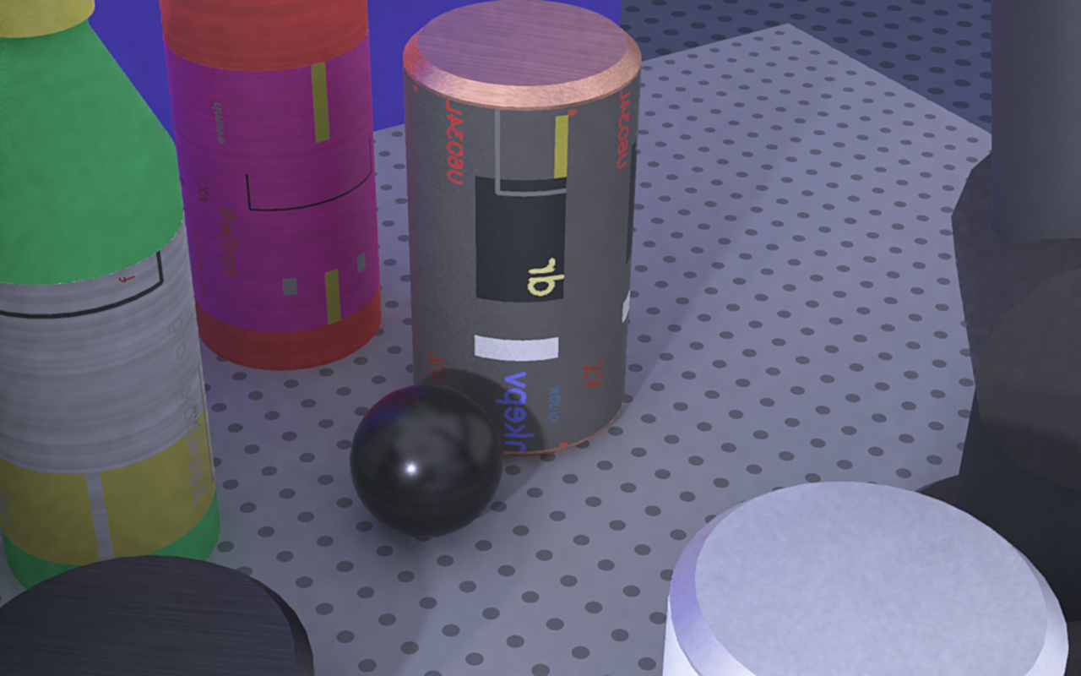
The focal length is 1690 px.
From where the picture was taken, the ball at <426, 460> is about 18 inches away.
Taking depth into account, the ball at <426, 460> and the can at <523, 214> are 3 inches apart.
From where the picture was taken, the can at <523, 214> is about 18 inches away.
